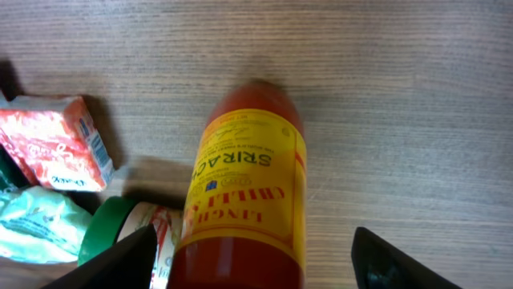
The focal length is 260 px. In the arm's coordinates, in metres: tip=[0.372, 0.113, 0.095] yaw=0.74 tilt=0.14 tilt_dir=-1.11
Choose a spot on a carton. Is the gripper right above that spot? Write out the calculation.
Carton: at (55, 152)
Where the gripper would land: (260, 111)
Gap right in the image ≈ -0.146 m
Gap up in the image ≈ -0.024 m
Image right, in the arm's axes = (cos(yaw), sin(yaw)) = (cos(0.74), sin(0.74)) = (0.738, 0.674)
Image up, in the arm's axes = (-sin(yaw), cos(yaw)) = (-0.674, 0.738)
Move = gap right · image right + gap up · image up = -0.146 · (0.738, 0.674) + (-0.024) · (-0.674, 0.738) = (-0.092, -0.116) m
Target = tip + move = (0.372, 0.113) + (-0.092, -0.116) = (0.280, -0.003) m
Length of the move = √((-0.092)² + (-0.116)²) = 0.148 m
Lined up (within 0.02 m)? 0.148 ≥ 0.02, so no
